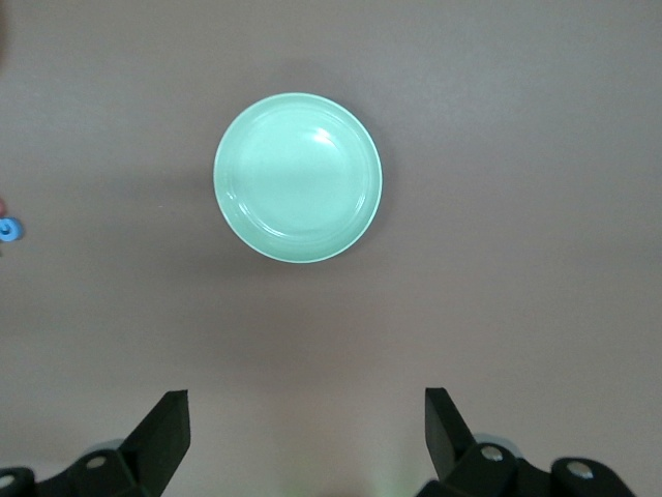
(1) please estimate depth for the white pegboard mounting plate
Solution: Not in the image
(2) Find the mint green plate. Give the pixel, then the depth in centimetres.
Solution: (298, 177), 48.9 cm
